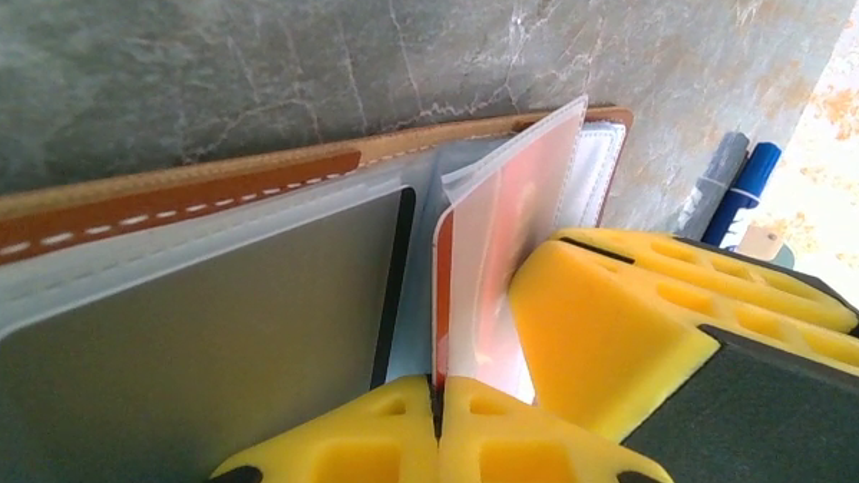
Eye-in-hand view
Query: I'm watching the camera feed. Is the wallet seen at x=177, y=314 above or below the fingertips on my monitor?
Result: In the picture, the wallet seen at x=177, y=314 is above the fingertips.
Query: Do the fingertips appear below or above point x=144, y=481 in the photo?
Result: The fingertips appear above point x=144, y=481 in the photo.
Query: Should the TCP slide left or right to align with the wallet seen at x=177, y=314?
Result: Left, I think.
